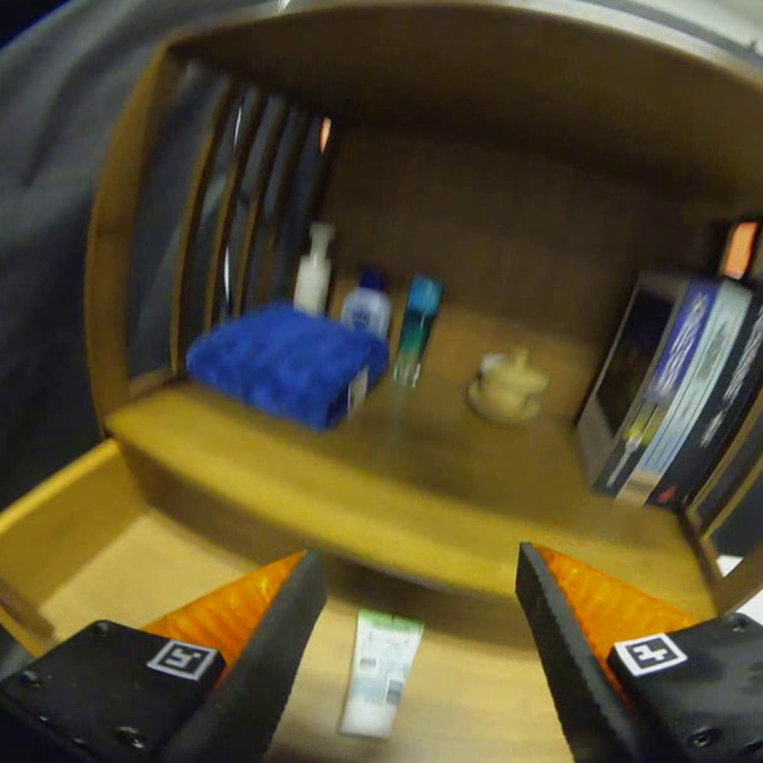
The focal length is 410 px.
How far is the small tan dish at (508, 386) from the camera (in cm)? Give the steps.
Actual span ≈ 8.5 cm
Edge pixels: (477, 376), (541, 395)
Span in the image = √((541 - 477)² + (395 - 376)²) = 67 px
Distance from the camera = focal length · actual span / span in the image = 410 · 8.5 / 67 = 52.0 cm
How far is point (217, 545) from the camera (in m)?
0.325
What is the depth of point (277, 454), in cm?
33.6
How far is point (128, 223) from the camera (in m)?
0.246
